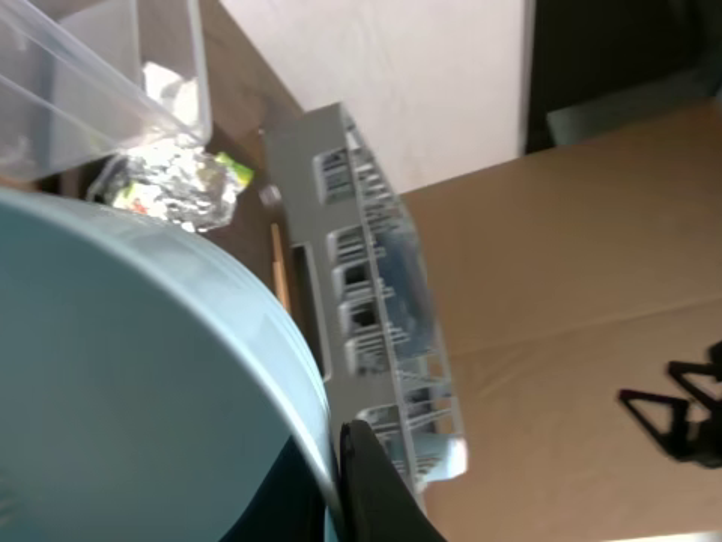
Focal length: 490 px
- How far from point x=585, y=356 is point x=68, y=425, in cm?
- Approx. 107.5 centimeters
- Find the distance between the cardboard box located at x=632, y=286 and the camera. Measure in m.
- Approx. 1.044 meters
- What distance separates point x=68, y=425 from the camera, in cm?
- Approx. 12.7 centimeters
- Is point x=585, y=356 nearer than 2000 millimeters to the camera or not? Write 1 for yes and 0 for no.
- 1
